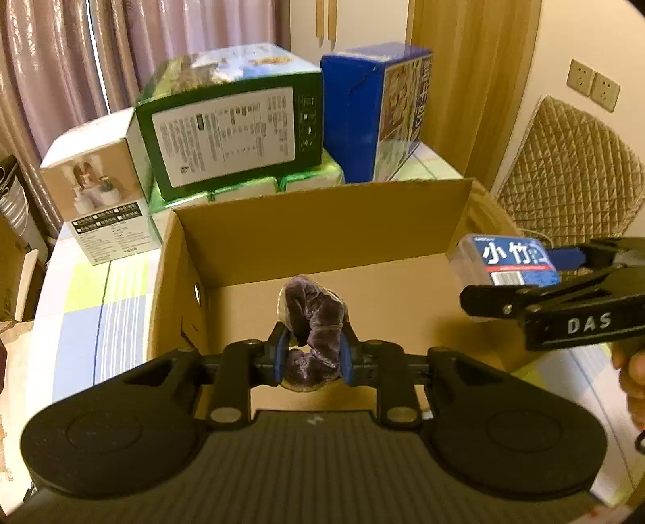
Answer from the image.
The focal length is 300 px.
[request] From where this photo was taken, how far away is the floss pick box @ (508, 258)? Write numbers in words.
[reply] one hundred seventy-six millimetres
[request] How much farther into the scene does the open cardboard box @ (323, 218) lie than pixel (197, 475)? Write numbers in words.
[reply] two hundred seventy-two millimetres
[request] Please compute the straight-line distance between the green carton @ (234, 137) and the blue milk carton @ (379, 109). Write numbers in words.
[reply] one hundred ninety-two millimetres
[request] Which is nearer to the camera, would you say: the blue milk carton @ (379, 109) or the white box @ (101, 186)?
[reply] the white box
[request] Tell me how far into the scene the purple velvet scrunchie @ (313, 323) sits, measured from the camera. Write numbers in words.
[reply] one hundred forty millimetres
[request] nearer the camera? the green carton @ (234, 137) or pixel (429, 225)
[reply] the green carton @ (234, 137)
